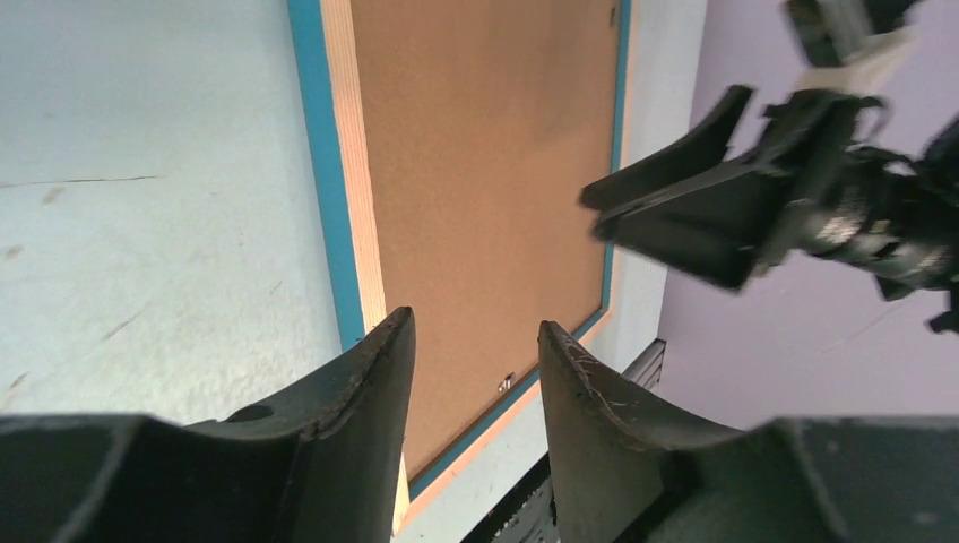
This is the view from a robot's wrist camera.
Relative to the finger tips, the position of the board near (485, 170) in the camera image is higher.
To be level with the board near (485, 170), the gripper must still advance 16.4 cm.
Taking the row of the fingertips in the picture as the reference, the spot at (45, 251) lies above it.
